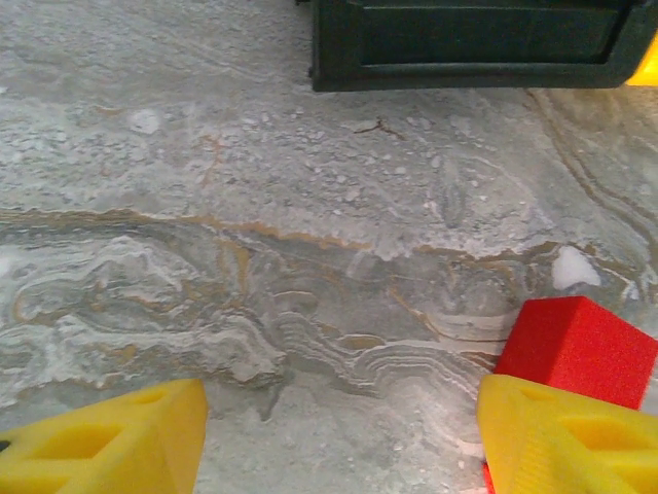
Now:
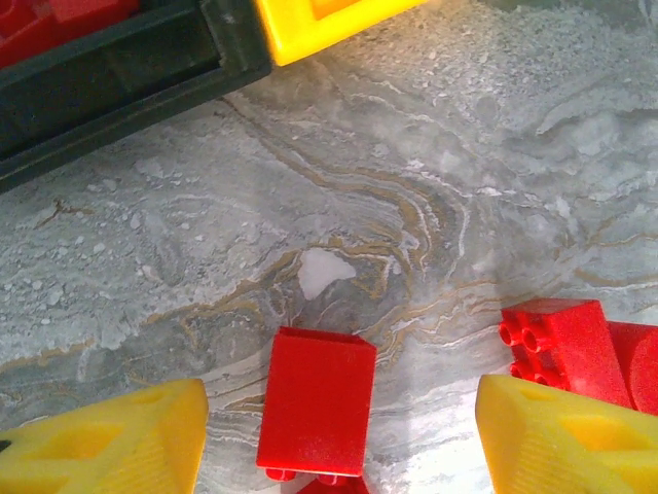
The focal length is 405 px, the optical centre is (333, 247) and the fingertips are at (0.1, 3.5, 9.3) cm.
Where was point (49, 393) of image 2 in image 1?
[320, 275]
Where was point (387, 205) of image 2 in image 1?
[639, 237]
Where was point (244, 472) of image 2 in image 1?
[459, 420]
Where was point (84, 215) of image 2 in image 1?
[397, 139]
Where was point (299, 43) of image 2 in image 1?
[649, 73]
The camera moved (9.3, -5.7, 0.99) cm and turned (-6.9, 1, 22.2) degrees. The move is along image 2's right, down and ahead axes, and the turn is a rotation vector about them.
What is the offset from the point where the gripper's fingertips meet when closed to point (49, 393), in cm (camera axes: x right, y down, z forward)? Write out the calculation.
In image 1: (320, 275)
Lens distortion: small
Corrected for the turn = (320, 275) rotated by (6.9, -1, -22.2) degrees = (315, 232)
Parallax in x = 315 - 49 = 266 px
Pixels from centre = 315 - 333 = -18 px
Depth = (focal length · move right - pixels from centre · move ahead) / parallax = (405 · 9.3 - (-18) · 0.99) / 266 = (3766.5 - (-17.82)) / 266 = 3784.32 / 266 = 14.2 cm
Right of the camera ≈ -10.1 cm
Down from the camera ≈ 5.2 cm
Offset = (right, down, depth) - fingertips = (-10.1, 5.2, 14.2) - (0.1, 3.5, 9.3) = (-10.2, 1.7, 4.9) cm
Between the fingers? no
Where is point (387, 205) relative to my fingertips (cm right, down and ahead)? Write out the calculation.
In image 1: (639, 237)
Lens distortion: small
Corrected for the turn = (639, 237) rotated by (6.9, -1, -22.2) degrees = (600, 73)
Parallax in x = 600 - 387 = 213 px
Pixels from centre = 600 - 333 = 267 px
Depth = (focal length · move right - pixels from centre · move ahead) / parallax = (405 · 9.3 - 267 · 0.99) / 213 = (3766.5 - 264.33) / 213 = 3502.17 / 213 = 16.4 cm
Right of the camera = (x - centre x) · depth / focal length = (387 - 333) · 16.4 / 405 = 2.2 cm
Down from the camera = (y - centre y) · depth / focal length = (205 - 247) · 16.4 / 405 = -1.7 cm
Offset = (right, down, depth) - fingertips = (2.2, -1.7, 16.4) - (0.1, 3.5, 9.3) = (2.1, -5.2, 7.1) cm
Between the fingers? no
